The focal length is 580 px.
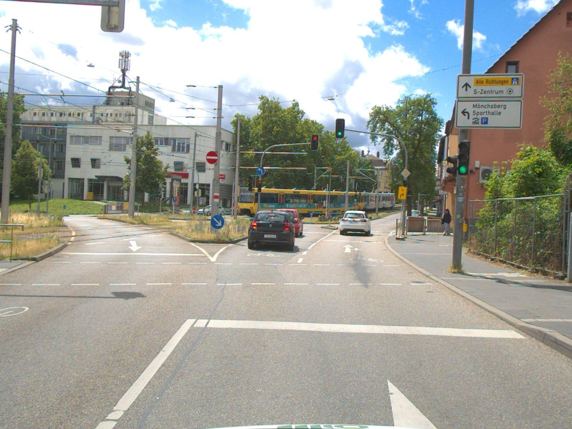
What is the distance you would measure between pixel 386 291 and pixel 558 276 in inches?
202

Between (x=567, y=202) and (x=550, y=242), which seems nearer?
(x=567, y=202)

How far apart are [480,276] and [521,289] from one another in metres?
2.23

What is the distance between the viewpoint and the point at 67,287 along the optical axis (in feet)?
35.4

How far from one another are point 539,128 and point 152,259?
18908 millimetres

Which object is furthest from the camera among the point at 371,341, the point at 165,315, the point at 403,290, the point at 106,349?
the point at 403,290

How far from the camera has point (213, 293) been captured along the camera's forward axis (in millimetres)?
10425

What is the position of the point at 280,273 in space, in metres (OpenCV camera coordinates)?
(-0.14, 1.35, 13.84)

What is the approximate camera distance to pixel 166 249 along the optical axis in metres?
19.7

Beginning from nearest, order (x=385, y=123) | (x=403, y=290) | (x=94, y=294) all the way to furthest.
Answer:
(x=94, y=294)
(x=403, y=290)
(x=385, y=123)

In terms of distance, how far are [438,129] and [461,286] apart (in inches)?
1849

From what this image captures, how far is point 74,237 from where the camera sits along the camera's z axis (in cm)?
2396

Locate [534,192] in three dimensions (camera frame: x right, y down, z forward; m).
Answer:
(7.58, -0.65, 17.52)

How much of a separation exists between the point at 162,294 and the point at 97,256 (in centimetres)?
726

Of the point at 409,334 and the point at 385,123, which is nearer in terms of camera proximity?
the point at 409,334

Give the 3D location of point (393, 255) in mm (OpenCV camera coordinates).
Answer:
(3886, 1389, 20774)

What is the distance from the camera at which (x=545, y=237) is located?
49.1 ft

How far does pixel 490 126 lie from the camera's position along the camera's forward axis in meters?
14.4

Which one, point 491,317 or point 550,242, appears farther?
point 550,242

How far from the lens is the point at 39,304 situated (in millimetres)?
8920

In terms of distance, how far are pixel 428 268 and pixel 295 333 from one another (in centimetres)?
908

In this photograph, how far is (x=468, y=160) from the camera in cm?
2700

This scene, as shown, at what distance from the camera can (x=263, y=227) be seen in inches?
821
